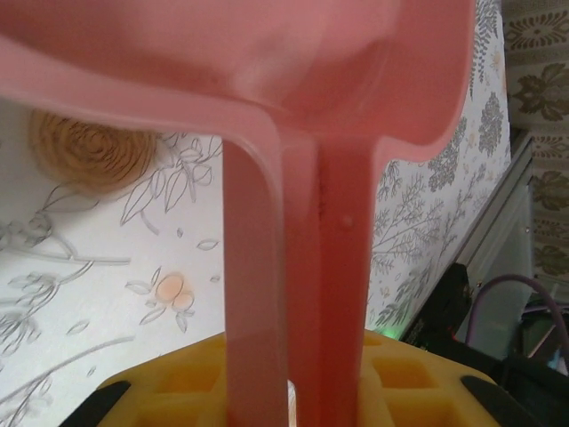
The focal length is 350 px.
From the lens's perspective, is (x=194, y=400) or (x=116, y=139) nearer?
(x=194, y=400)

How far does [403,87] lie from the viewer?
106 millimetres

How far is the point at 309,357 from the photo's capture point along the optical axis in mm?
67

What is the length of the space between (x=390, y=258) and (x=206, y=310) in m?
0.152

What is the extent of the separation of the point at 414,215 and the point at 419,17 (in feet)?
0.613

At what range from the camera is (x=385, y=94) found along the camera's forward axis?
0.108 meters

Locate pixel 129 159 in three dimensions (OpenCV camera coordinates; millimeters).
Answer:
(-58, -20, 127)

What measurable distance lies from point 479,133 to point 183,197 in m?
0.296

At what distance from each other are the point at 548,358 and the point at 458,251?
44.5cm

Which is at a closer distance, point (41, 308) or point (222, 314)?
point (41, 308)

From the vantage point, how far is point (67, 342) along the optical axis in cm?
12.4

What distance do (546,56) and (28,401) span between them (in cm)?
48.6

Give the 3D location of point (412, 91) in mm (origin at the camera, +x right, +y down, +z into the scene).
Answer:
(38, -37, 104)

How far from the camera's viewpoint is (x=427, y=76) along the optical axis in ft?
0.338

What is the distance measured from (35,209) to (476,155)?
345mm

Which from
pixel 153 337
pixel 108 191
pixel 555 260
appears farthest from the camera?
pixel 555 260

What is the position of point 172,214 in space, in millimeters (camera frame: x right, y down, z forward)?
(-47, 0, 141)

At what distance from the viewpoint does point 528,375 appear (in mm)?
222

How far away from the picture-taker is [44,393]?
0.122 metres

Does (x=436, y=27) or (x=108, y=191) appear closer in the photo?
(x=436, y=27)

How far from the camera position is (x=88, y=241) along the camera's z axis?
123 mm

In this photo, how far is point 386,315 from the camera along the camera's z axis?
0.272m

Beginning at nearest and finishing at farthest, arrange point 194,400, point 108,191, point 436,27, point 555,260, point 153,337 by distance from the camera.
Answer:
point 194,400 < point 436,27 < point 108,191 < point 153,337 < point 555,260
